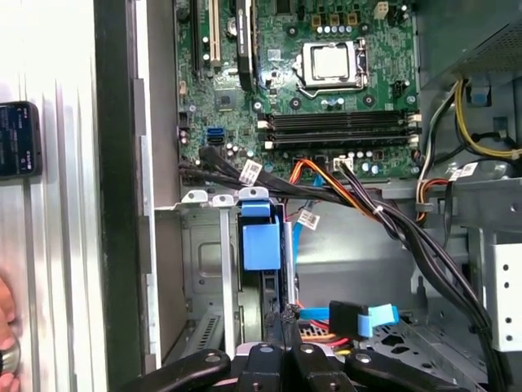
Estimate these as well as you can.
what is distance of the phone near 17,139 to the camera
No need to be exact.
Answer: 13 inches
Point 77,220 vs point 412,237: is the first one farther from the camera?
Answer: Yes
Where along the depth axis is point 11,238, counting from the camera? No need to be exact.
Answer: 14 inches
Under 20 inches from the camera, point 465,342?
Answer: Yes
